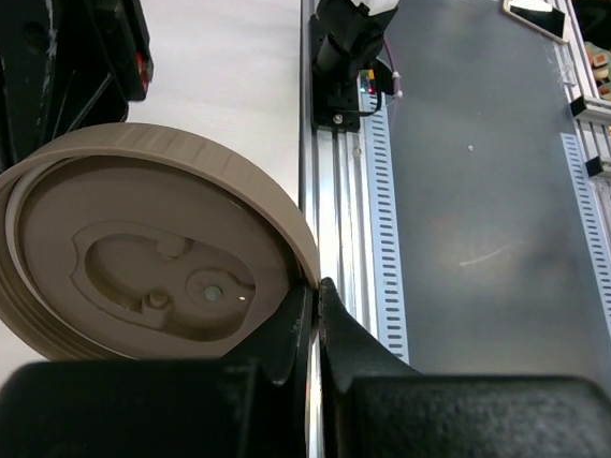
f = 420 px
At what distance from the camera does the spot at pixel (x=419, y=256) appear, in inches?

I'd say 21.8 in.

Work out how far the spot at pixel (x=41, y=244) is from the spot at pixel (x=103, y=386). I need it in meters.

Straight line: 0.135 m.

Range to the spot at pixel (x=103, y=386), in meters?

0.034 m.

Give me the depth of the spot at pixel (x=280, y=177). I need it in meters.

I'd say 0.536 m.

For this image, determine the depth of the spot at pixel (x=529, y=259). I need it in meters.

I'd say 0.606 m.

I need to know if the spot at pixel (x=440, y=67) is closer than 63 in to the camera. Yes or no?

yes

